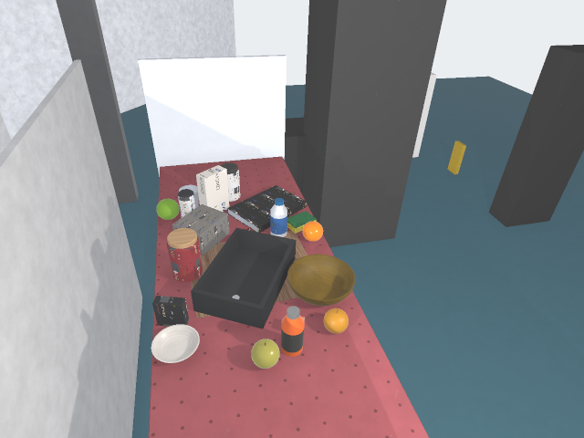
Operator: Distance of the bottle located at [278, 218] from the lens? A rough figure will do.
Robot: 1.3 metres.
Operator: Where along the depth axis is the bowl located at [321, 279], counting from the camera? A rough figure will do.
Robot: 1.2 metres.
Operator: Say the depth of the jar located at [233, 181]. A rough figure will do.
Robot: 1.5 metres.
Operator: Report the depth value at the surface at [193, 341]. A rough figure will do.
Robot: 1.0 metres.
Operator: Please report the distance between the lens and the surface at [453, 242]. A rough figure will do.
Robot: 2.7 metres.
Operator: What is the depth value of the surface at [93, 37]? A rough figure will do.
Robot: 2.3 metres.
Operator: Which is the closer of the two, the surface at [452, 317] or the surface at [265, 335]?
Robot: The surface at [265, 335].
